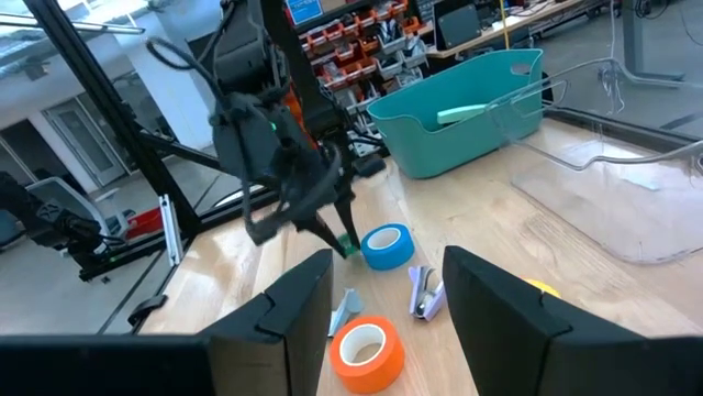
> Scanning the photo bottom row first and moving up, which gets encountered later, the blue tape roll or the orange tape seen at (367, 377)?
The blue tape roll
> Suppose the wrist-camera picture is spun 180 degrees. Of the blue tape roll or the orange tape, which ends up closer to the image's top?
The orange tape
